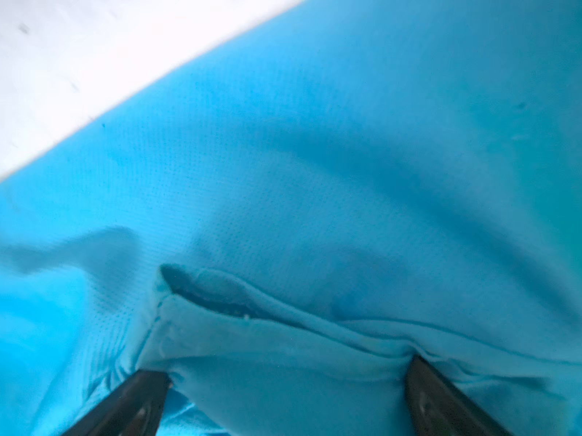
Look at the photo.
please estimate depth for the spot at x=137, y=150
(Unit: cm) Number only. 10.0
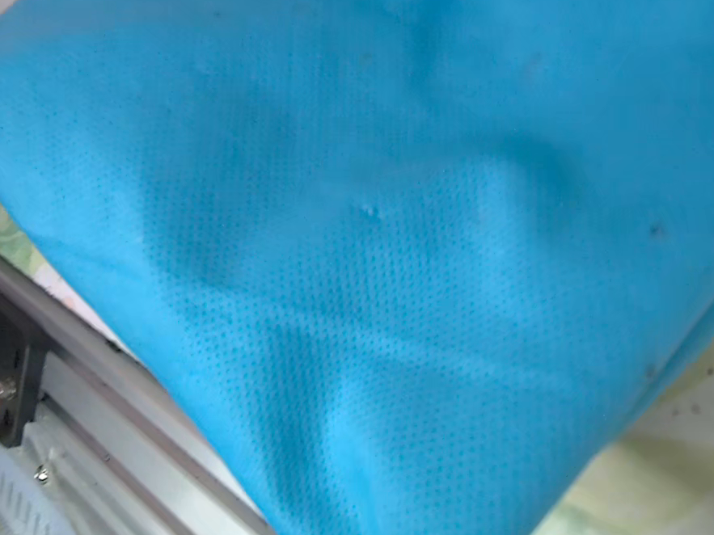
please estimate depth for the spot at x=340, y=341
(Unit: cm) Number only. 10.2
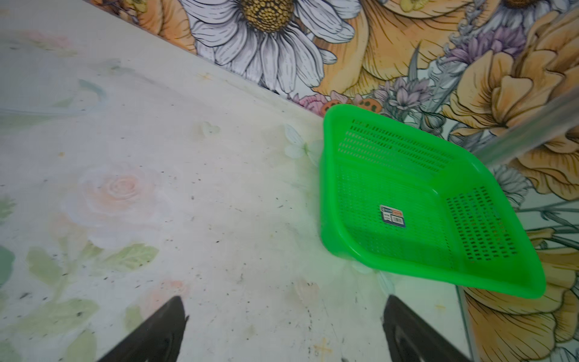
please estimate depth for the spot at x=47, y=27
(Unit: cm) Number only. 35.7
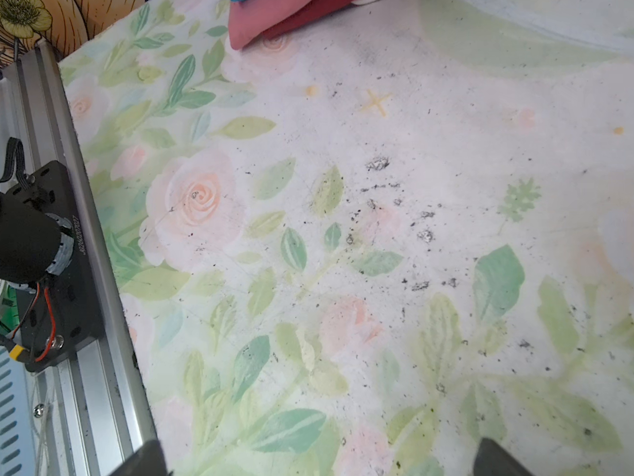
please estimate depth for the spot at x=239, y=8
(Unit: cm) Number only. 34.1
